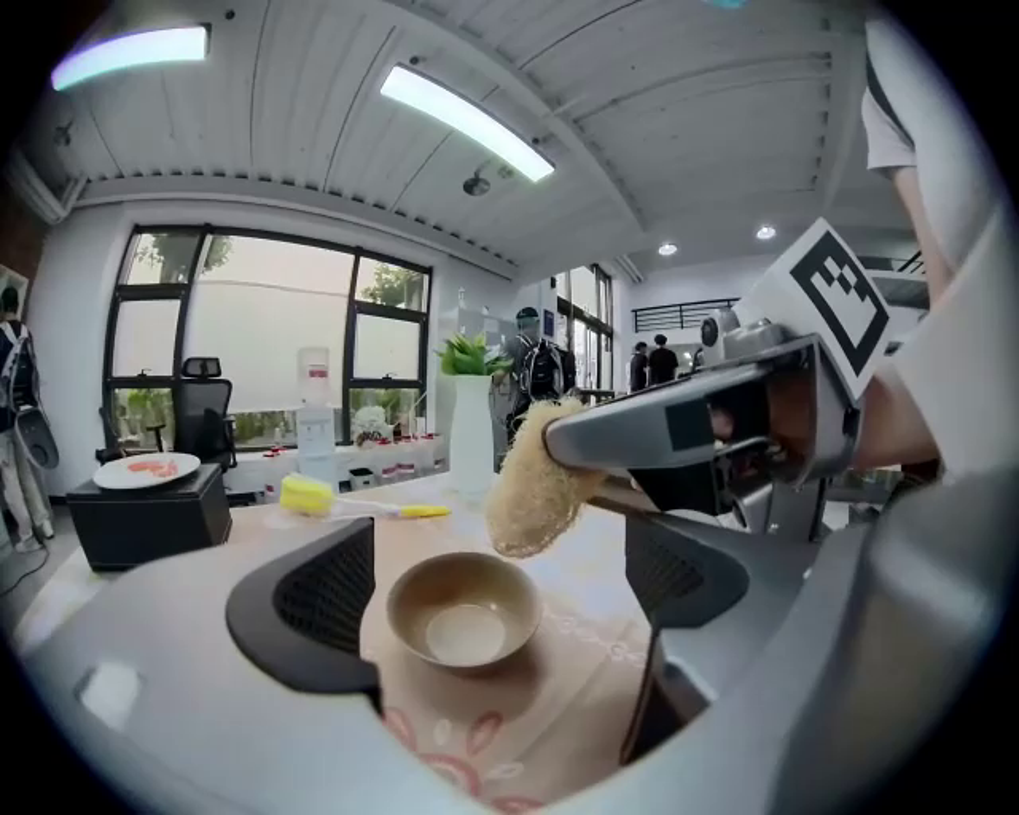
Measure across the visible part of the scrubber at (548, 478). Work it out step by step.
Physical span ~ 5.5 cm
Opposite edges: (505, 460), (593, 497)
Span in the image = sqrt((593 - 505)**2 + (497 - 460)**2) = 95 px
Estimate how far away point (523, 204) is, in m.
2.083
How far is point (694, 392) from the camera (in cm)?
8.2
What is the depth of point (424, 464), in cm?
241.3
